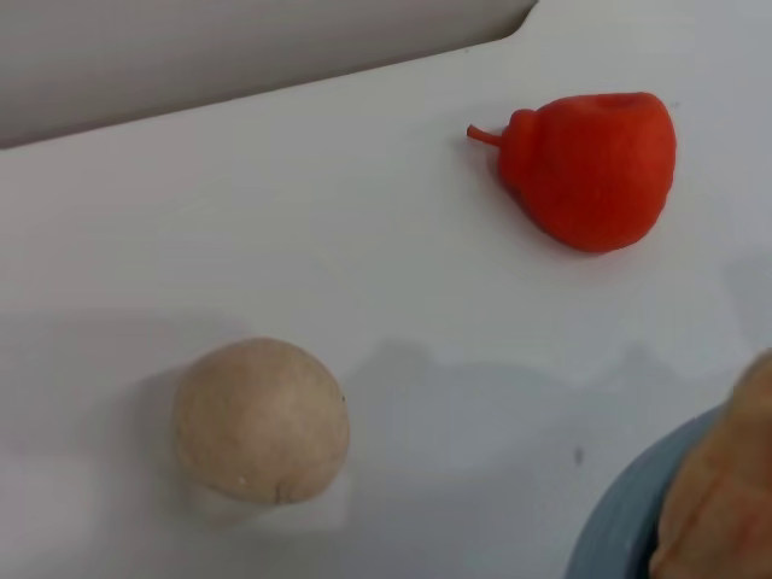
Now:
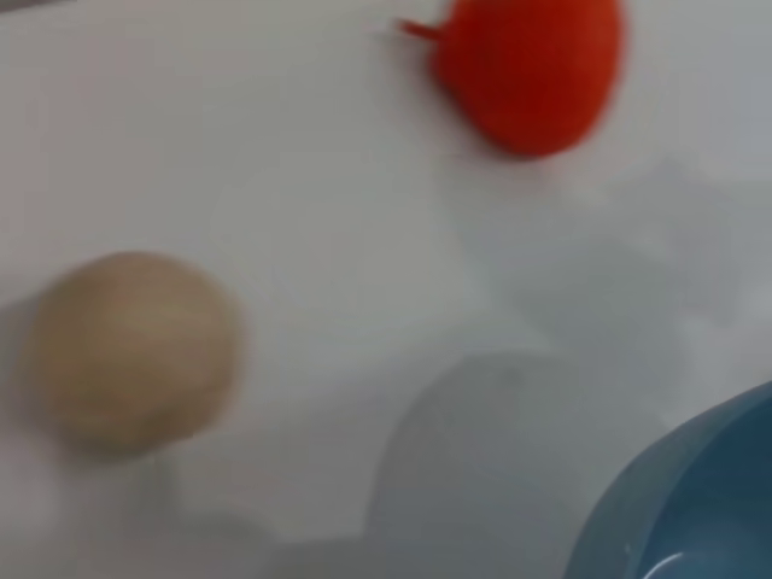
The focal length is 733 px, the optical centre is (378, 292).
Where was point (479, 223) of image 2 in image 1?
[539, 316]
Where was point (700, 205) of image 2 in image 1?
[747, 301]
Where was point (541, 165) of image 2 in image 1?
[596, 262]
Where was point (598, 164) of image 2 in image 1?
[650, 261]
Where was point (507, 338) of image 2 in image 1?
[566, 426]
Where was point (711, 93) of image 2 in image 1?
[756, 193]
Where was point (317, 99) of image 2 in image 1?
[394, 201]
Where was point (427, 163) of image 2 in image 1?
[492, 259]
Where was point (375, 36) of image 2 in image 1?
[445, 143]
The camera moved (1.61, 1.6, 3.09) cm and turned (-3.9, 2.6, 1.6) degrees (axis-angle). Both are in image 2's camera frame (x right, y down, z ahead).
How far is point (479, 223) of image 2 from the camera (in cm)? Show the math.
Match in image 1: (539, 316)
Lens distortion: small
With the camera's turn undone = (539, 316) rotated by (3.9, -2.6, -1.6) degrees = (504, 262)
Disparity in y = 262 - 223 = 39 px
Pixels from centre = 262 - 292 = -30 px
Depth = (focal length * move down - pixels from centre * move ahead) / disparity = (733 * 1.6 - (-30) * 3.09) / 39 = (1172.8 - (-92.7)) / 39 = 1265.5 / 39 = 32.4 cm
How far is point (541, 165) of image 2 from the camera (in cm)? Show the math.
Match in image 1: (596, 262)
Lens distortion: small
With the camera's turn undone = (596, 262) rotated by (3.9, -2.6, -1.6) degrees = (560, 207)
Disparity in y = 207 - 165 = 42 px
Pixels from centre = 207 - 292 = -85 px
Depth = (focal length * move down - pixels from centre * move ahead) / disparity = (733 * 1.6 - (-85) * 3.09) / 42 = (1172.8 - (-262.65)) / 42 = 1435.45 / 42 = 34.2 cm
